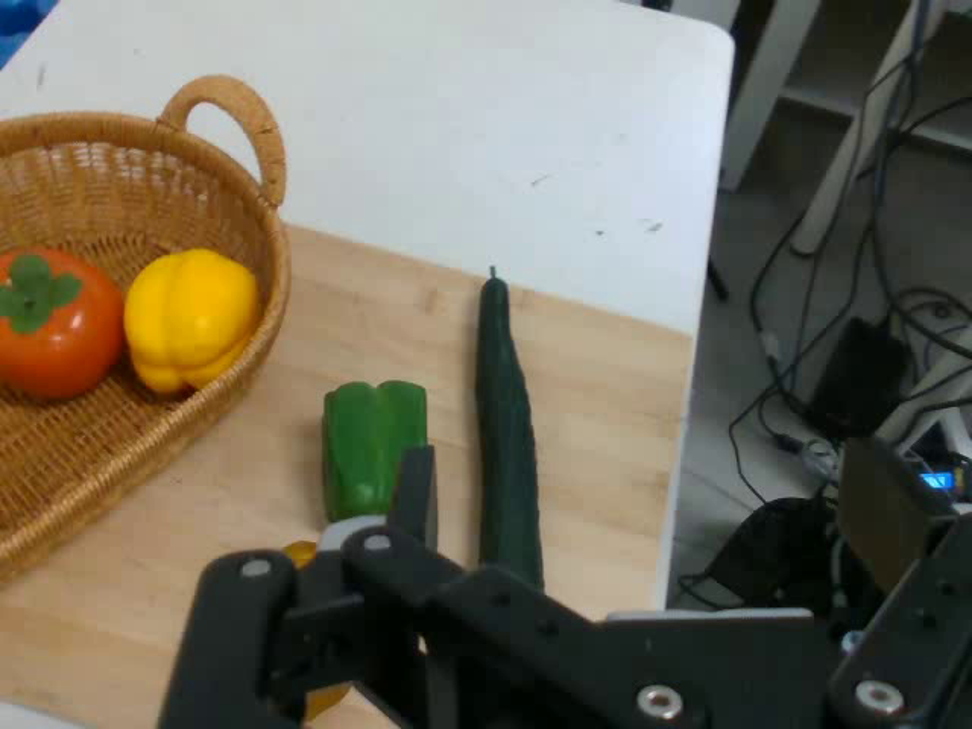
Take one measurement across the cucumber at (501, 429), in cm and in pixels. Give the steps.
Real span ≈ 3.2 cm
Edge pixels: (481, 431), (532, 428)
Apparent span = √((532 − 481)² + (431 − 428)²) = 51 px
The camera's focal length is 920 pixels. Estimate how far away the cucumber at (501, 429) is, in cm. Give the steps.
Depth = focal length × real span ÷ apparent span = 920 × 3.2 ÷ 51 = 57.7 cm
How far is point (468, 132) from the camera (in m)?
0.774
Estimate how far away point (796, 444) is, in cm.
142.3
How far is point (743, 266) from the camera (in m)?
1.672
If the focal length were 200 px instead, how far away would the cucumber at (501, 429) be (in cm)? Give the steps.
Depth = focal length × real span ÷ apparent span = 200 × 3.2 ÷ 51 = 12.5 cm
